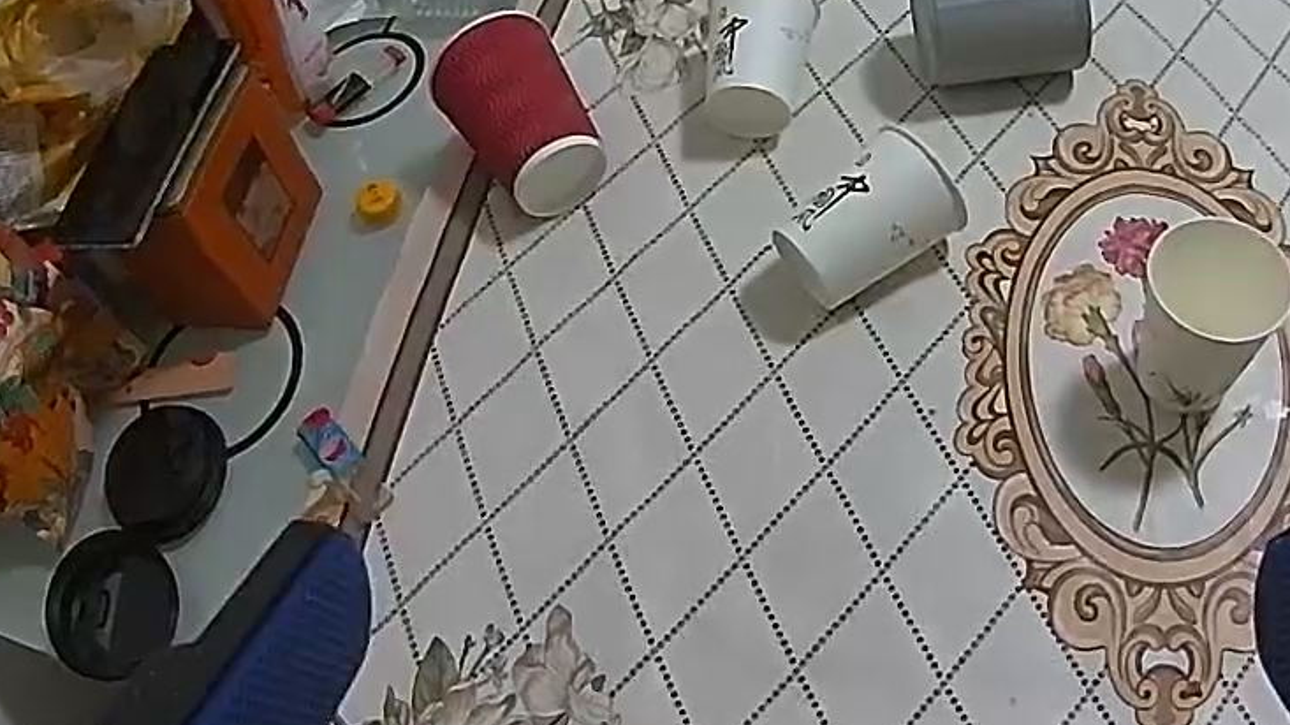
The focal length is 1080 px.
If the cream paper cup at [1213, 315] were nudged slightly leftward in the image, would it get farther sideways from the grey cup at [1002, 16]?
no
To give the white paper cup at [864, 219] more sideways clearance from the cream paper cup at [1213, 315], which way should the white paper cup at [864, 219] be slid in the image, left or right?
left
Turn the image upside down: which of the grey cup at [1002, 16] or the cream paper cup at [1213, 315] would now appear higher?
the cream paper cup
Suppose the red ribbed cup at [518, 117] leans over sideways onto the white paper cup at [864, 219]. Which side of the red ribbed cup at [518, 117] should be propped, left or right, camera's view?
right
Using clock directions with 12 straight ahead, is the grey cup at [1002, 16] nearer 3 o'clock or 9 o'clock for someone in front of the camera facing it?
9 o'clock
